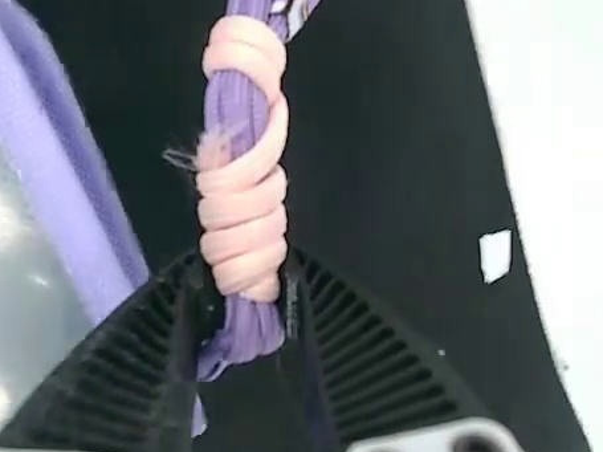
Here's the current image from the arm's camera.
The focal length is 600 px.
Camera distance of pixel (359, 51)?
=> The depth is 25.2 centimeters.
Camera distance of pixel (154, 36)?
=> The depth is 21.0 centimeters.
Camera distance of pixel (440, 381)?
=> The depth is 9.4 centimeters.
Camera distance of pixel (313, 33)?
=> The depth is 24.1 centimeters.
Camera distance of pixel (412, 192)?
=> The depth is 27.0 centimeters.
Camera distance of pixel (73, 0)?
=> The depth is 19.5 centimeters.
